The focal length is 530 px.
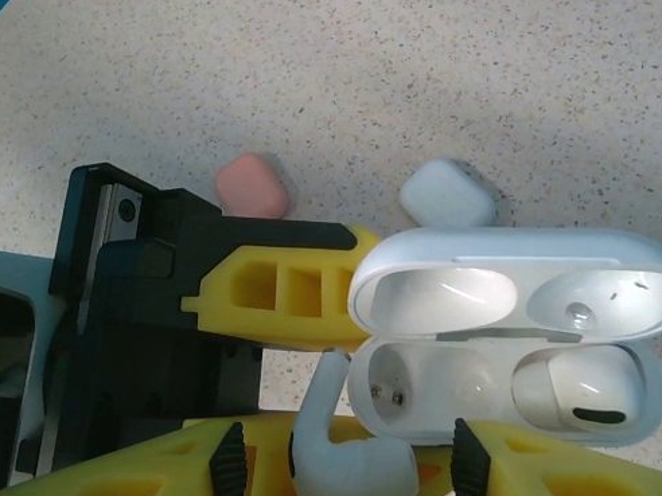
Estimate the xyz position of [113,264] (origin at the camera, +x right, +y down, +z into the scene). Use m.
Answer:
(-0.049, 0.004, 0.120)

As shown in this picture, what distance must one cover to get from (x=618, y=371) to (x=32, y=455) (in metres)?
0.122

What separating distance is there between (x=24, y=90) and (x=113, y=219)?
474mm

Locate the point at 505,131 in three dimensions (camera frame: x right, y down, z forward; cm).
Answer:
(12.0, -8.0, 35.9)

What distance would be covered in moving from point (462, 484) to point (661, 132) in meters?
0.326

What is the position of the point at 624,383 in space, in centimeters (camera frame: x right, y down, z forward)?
(5.1, 2.4, 8.9)

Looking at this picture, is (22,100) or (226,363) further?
(22,100)

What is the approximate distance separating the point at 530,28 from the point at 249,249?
0.349 meters

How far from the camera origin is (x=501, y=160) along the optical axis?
0.353 meters

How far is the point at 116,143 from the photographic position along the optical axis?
456 mm

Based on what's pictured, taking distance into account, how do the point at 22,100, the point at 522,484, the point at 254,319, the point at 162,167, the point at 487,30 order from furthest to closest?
the point at 22,100 → the point at 162,167 → the point at 487,30 → the point at 254,319 → the point at 522,484

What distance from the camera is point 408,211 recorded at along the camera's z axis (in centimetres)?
34.8

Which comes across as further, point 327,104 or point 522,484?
point 327,104

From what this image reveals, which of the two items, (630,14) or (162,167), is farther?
(162,167)

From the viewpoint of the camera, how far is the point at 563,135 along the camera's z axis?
34.7cm

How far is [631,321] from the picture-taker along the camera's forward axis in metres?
0.093

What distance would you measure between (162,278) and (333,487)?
0.187 ft

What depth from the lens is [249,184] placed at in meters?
0.378

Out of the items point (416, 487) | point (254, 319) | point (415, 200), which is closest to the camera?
point (416, 487)

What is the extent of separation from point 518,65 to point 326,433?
1.141 ft

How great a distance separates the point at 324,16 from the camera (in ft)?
1.437

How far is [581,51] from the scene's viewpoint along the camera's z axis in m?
0.362

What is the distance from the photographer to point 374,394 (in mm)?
102
